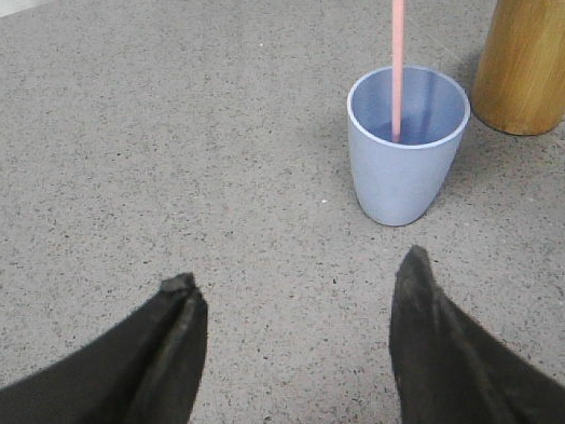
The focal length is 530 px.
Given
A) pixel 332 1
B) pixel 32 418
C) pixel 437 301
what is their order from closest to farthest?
1. pixel 32 418
2. pixel 437 301
3. pixel 332 1

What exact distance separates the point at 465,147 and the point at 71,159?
1.131 ft

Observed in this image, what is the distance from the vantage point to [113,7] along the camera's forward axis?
0.62m

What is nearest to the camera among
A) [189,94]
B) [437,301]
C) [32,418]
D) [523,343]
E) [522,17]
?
[32,418]

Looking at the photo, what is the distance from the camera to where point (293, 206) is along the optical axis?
0.43 meters

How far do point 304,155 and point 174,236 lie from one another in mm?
130

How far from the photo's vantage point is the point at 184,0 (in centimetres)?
61.6

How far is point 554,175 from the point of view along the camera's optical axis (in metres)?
0.42

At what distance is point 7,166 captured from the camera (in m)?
0.48

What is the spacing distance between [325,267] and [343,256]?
1.7cm

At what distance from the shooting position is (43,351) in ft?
1.22

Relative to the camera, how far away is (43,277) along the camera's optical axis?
0.41m

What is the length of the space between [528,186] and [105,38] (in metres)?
0.46

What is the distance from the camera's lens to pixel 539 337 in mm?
347

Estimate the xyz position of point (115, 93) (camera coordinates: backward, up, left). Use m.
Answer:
(-0.526, 0.116, 0.163)

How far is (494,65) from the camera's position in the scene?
42.2cm

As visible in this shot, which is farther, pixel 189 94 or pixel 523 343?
pixel 189 94

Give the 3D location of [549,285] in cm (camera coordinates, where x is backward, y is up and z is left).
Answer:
(-36.8, -5.2, -18.8)

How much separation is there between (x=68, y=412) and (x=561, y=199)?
0.42 metres

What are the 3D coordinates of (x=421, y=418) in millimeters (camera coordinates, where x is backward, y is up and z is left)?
(-102, -39, -27)

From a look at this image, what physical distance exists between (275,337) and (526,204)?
222mm

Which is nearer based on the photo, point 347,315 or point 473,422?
point 473,422

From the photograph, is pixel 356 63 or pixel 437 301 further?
pixel 356 63
